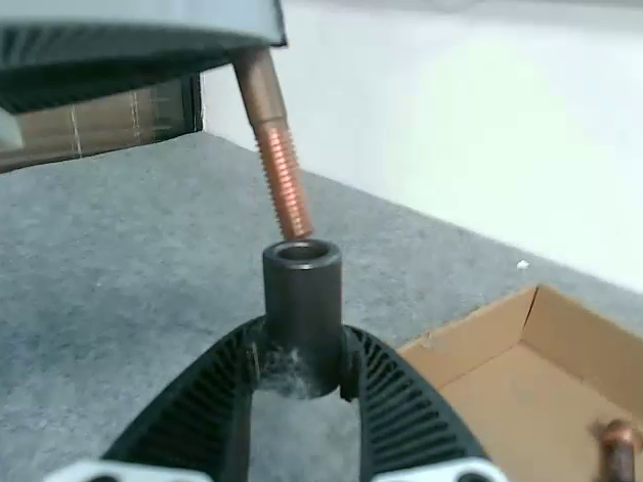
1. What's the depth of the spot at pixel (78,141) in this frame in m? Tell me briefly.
I'd estimate 0.680 m.
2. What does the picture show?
A gripper holds a dark hollow cylinder just below the tip of a threaded copper-coloured rod, with an open cardboard box nearby on a grey surface.
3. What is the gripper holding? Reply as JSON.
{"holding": "dark hollow cylinder"}
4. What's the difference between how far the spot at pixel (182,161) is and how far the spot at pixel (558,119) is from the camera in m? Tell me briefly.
I'd say 0.256 m.
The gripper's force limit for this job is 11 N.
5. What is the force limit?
The force limit is 11 N.
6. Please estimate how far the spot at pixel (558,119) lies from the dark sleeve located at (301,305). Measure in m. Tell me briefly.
Around 0.388 m, point to point.
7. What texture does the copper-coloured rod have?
Its lower part has screw-like threads.
